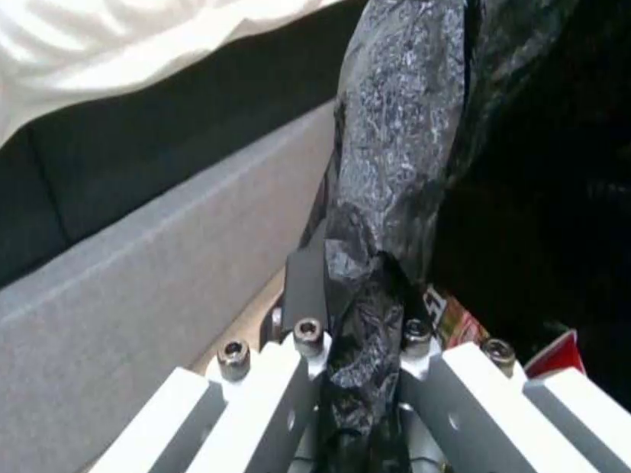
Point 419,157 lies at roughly 10.0 cm from the camera.
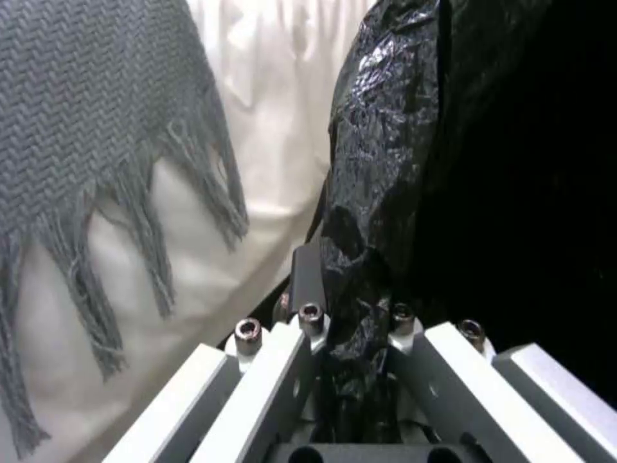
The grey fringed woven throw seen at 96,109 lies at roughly 23.9 cm from the camera.
